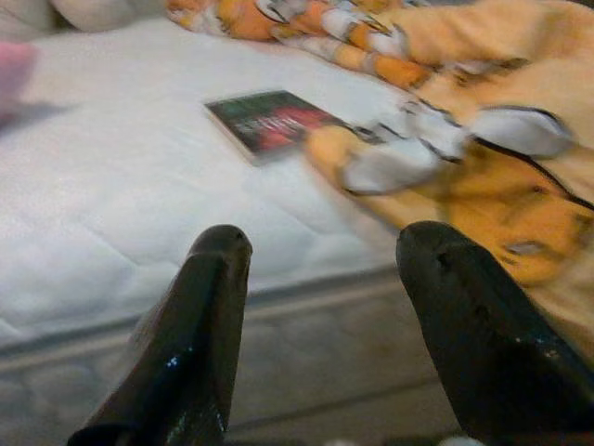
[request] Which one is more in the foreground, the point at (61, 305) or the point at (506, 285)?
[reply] the point at (506, 285)
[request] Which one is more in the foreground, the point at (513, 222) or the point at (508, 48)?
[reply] the point at (513, 222)
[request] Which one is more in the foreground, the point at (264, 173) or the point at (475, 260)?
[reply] the point at (475, 260)
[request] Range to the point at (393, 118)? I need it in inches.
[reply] around 17.9 inches
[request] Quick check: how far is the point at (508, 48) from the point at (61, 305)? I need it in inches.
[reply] around 21.2 inches
